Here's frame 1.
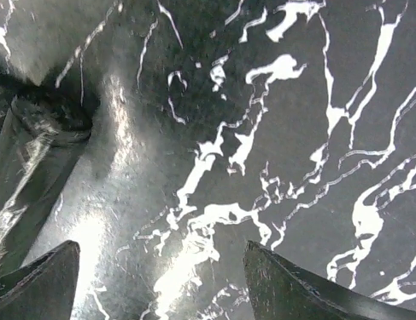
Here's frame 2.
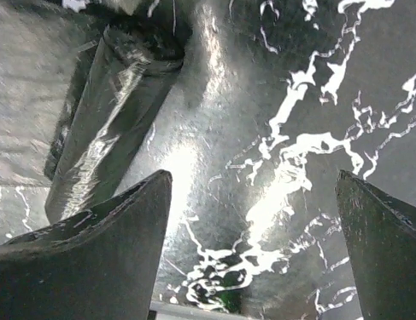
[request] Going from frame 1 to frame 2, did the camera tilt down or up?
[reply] down
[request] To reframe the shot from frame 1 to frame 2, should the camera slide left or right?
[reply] left
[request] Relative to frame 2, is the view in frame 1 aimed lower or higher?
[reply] higher
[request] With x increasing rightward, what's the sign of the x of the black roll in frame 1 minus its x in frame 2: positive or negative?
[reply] negative
